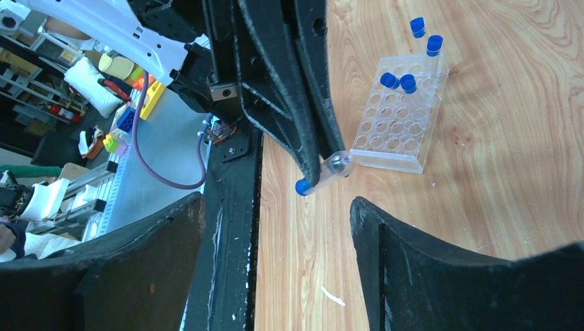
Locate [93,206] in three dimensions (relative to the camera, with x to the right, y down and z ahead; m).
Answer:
(-0.496, 0.108, 0.743)

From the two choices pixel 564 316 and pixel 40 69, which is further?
pixel 40 69

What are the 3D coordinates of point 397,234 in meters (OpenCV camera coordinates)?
(0.033, 0.021, 0.090)

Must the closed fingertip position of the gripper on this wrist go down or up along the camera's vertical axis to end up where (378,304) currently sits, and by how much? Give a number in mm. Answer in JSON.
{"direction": "down", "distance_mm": 31}

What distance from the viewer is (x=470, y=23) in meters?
0.354

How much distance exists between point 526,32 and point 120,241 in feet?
1.345

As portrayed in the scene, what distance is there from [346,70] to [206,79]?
21.1 centimetres

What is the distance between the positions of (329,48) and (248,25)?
14.77 inches

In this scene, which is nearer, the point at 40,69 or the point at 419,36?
the point at 419,36

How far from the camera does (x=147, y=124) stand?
0.810 metres

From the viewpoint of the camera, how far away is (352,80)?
0.429m

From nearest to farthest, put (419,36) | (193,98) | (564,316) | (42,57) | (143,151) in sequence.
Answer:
(564,316) < (419,36) < (193,98) < (143,151) < (42,57)

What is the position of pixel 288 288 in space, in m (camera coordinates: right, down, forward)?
(-0.001, 0.151, 0.357)

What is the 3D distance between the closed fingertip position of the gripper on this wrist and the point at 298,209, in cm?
25.1

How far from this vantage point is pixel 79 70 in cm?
340.4

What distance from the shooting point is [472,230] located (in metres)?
0.270

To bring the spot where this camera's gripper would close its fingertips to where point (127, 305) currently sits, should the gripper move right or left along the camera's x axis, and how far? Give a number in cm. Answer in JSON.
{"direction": "left", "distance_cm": 3.7}

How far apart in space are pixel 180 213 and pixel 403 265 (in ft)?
0.268

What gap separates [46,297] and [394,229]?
8.8cm

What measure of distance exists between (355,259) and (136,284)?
277 mm

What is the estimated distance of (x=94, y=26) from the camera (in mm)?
375

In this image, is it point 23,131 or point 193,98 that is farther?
point 23,131

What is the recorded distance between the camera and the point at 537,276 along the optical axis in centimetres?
4.1

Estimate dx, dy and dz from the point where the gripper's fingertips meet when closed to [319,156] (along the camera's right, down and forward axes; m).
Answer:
(0.022, -0.022, 0.009)

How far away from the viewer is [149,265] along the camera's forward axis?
0.089 m

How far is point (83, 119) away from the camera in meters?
4.469

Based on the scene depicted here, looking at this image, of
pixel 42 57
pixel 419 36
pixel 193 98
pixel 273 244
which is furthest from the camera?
pixel 42 57
